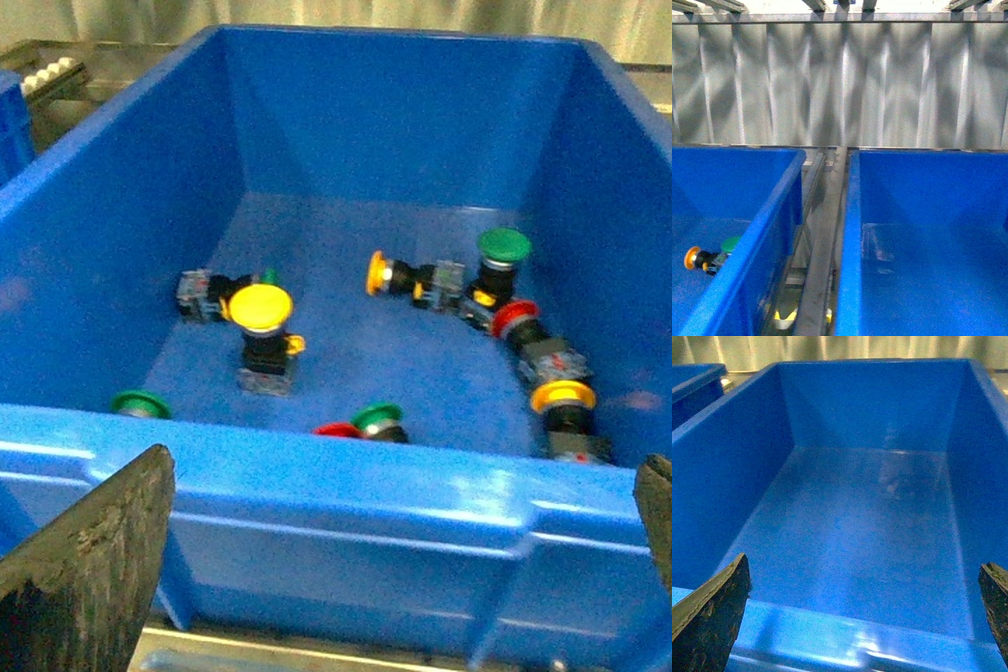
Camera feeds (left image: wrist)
Query: Which one is less far from the gripper tips: the red button @ column 510, row 315 or the yellow button @ column 259, row 304?
Result: yellow button
